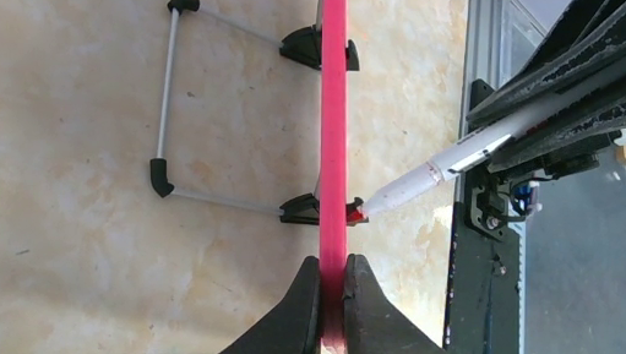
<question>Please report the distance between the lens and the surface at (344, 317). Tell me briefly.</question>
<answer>Depth: 9.7 cm.</answer>
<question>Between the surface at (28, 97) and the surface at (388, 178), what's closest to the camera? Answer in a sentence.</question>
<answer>Pretty sure it's the surface at (28, 97).</answer>
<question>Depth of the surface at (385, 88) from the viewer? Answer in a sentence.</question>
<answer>Its depth is about 54.3 cm.</answer>
